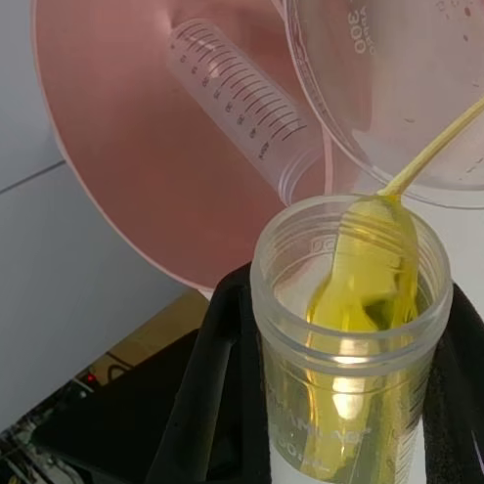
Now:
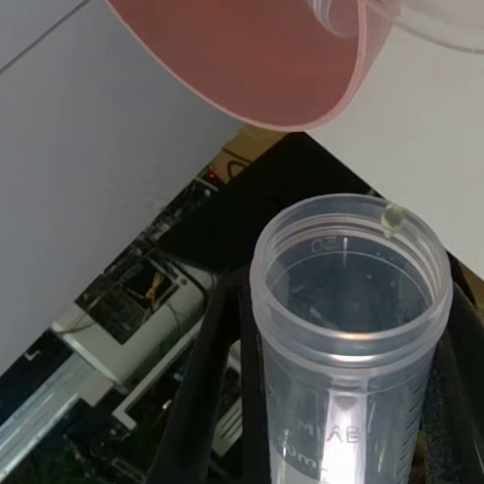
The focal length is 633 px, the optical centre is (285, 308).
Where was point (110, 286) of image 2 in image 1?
out of view
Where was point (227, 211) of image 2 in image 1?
[105, 410]
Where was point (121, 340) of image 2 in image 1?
out of view
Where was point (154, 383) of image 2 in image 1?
out of view
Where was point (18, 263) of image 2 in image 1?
out of view
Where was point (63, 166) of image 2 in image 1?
out of view
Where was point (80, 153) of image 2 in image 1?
out of view
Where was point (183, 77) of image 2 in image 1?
[134, 242]
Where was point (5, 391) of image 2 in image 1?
out of view
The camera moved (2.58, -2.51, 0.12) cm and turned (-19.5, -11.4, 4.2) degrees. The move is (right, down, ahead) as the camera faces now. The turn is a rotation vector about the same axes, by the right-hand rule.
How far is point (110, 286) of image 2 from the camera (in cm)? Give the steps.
Same point in image 1: out of view, so can't triangulate
Depth by eye ≈ 286.4 cm
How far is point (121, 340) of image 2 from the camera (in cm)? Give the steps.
Same point in image 1: out of view, so can't triangulate
Depth by eye ≈ 289.6 cm
